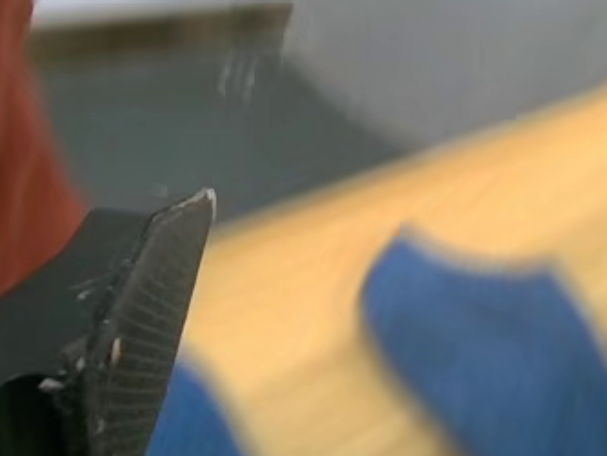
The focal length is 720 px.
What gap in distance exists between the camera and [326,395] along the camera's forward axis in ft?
0.93

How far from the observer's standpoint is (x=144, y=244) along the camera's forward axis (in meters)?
0.08

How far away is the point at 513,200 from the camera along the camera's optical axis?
0.36 metres

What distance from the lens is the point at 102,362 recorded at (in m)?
0.07

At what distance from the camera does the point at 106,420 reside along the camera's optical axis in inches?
2.78

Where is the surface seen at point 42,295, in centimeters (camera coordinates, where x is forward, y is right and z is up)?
(7.3, -2.5, -0.6)

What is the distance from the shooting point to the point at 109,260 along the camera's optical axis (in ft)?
0.25

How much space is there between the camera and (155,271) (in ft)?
0.27

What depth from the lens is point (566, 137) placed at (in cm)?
39.0

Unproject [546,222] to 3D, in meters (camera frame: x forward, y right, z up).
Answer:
(0.349, 0.121, 0.003)

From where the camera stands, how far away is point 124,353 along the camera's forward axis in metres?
0.07
